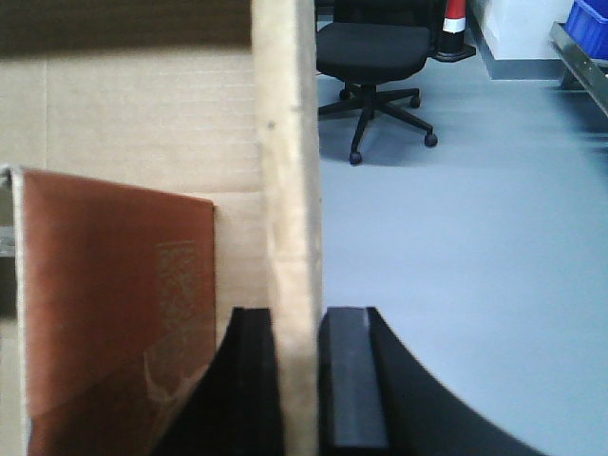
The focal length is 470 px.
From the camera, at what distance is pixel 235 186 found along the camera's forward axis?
0.897ft

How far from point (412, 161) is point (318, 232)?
6.522ft

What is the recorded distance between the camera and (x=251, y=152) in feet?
0.891

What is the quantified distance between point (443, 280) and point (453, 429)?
5.168ft

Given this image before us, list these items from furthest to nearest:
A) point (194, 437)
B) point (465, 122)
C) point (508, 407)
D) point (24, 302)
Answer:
point (465, 122), point (508, 407), point (24, 302), point (194, 437)

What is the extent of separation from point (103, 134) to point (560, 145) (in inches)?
85.79

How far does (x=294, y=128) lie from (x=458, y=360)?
1.411 m

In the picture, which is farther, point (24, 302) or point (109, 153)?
point (109, 153)

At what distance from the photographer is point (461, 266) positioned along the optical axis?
63.10 inches

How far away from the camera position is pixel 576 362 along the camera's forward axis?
1336 millimetres

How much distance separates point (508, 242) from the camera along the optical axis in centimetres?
166.8

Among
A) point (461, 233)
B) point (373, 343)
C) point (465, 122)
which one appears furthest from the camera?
point (465, 122)

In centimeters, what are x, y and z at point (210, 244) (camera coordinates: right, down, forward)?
(-5.3, 1.8, 26.6)

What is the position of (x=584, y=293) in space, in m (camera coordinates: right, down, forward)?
(0.891, 0.256, 1.501)

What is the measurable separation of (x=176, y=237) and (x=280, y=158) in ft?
0.472

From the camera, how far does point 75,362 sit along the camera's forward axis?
0.502 ft

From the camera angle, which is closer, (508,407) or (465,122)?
(508,407)

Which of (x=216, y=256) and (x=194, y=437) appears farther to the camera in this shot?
(x=216, y=256)

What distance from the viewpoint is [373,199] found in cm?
187.5

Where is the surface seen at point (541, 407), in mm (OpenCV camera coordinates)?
(625, 513, 1247)

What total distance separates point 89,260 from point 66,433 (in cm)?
5.7

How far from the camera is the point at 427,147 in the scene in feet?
6.844

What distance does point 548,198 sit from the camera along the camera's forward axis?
5.987ft
